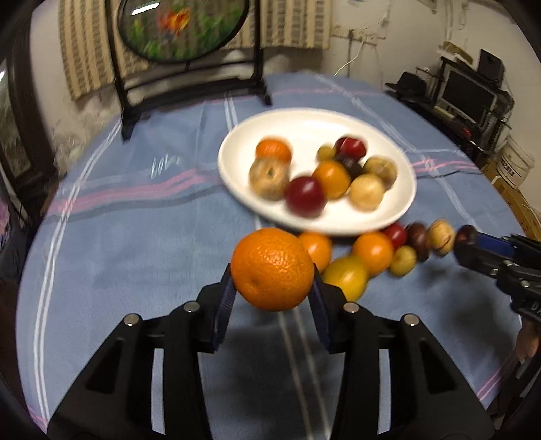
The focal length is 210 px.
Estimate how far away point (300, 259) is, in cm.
9.5
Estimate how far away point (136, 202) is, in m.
0.227
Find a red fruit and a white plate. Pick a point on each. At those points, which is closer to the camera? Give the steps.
Red fruit: pixel (303, 194), depth ~ 18.5 cm
White plate: pixel (307, 129), depth ~ 31.9 cm
Depths: 18.5 < 31.9
Closer to the camera: red fruit
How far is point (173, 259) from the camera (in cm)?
18.2
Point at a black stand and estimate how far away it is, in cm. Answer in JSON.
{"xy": [252, 86], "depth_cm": 44.1}
